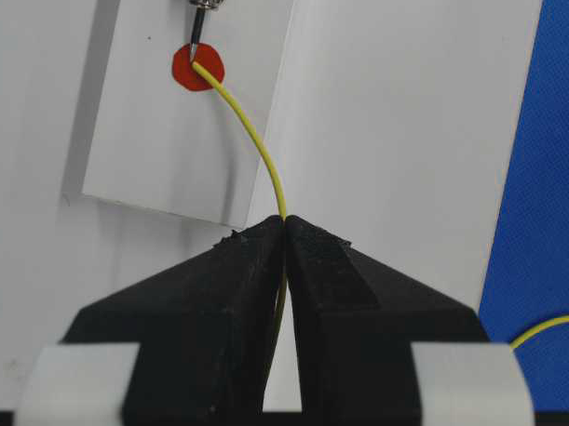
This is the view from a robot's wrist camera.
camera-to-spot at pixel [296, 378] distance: 223 millimeters.
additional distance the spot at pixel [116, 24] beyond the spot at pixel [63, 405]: 125 millimeters.
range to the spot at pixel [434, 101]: 220 millimeters.
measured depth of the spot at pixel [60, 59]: 206 millimeters.
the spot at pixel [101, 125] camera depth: 191 millimeters.
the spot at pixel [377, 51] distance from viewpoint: 217 millimeters.
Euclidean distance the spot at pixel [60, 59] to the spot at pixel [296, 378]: 144 millimeters.
